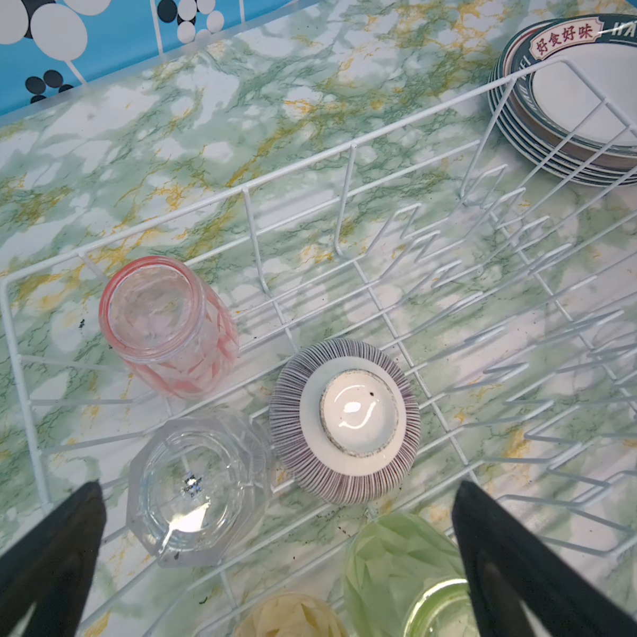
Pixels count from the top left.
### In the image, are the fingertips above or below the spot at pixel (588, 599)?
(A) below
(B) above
(B)

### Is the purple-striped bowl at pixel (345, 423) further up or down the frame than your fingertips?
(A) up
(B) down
(A)

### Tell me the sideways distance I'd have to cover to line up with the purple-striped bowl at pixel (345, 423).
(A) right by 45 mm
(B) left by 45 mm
(A)

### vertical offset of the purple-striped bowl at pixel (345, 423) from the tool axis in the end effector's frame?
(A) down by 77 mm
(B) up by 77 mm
(A)

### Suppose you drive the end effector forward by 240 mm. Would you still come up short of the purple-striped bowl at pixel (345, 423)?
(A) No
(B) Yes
(A)

